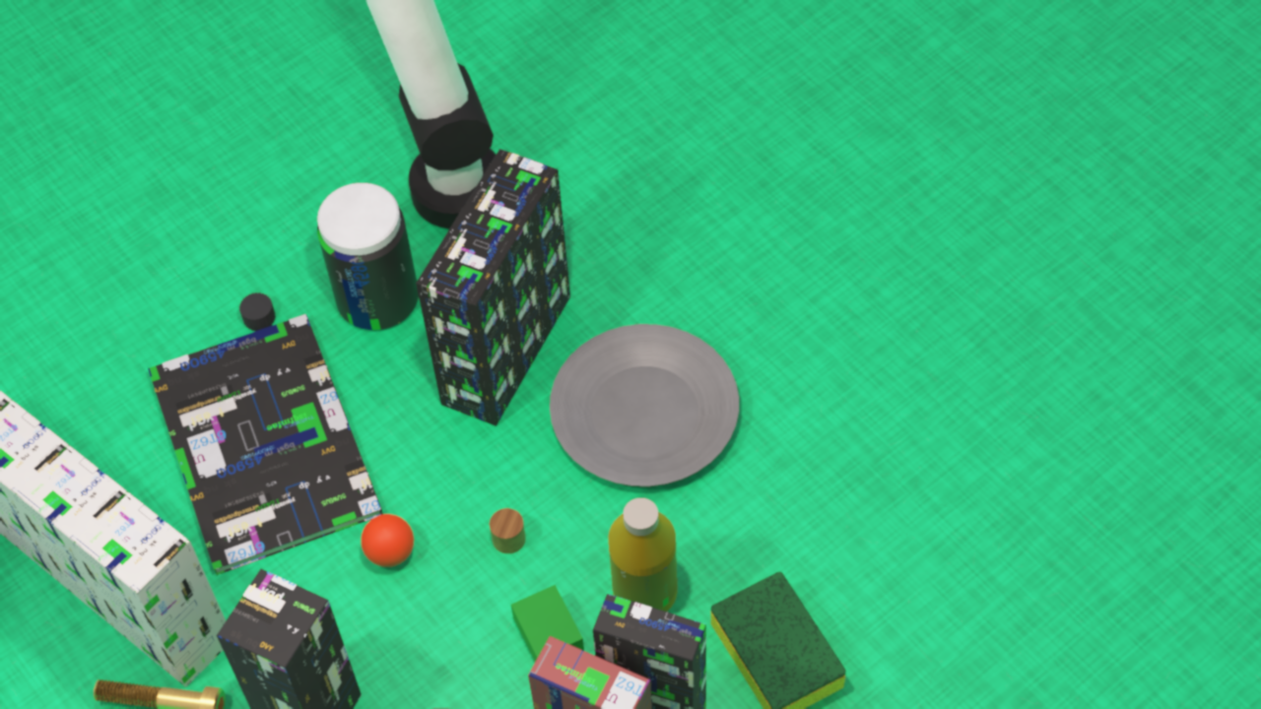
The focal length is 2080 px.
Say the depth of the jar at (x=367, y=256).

The jar at (x=367, y=256) sits about 6.5 ft away.

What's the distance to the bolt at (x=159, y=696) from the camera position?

Depth: 6.0 ft.

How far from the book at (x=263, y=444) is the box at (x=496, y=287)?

Straight line: 1.0 ft.

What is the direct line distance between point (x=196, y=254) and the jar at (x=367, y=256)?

0.8 ft or so.

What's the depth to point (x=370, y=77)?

I'd estimate 7.4 ft.

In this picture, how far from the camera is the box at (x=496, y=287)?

Its depth is about 6.1 ft.

